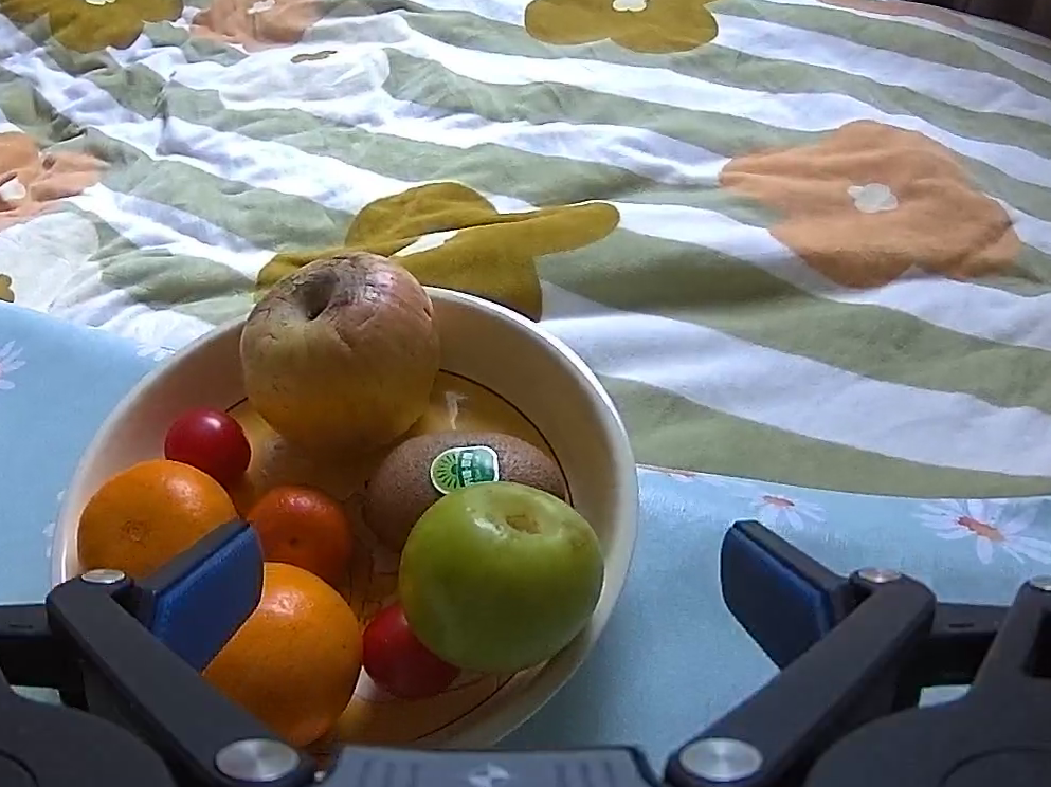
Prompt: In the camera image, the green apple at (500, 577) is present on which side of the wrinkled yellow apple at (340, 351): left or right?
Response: right

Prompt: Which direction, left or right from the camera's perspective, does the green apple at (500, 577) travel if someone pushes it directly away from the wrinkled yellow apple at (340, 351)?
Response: right

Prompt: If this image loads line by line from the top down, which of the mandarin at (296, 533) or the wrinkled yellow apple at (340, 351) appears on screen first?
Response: the wrinkled yellow apple

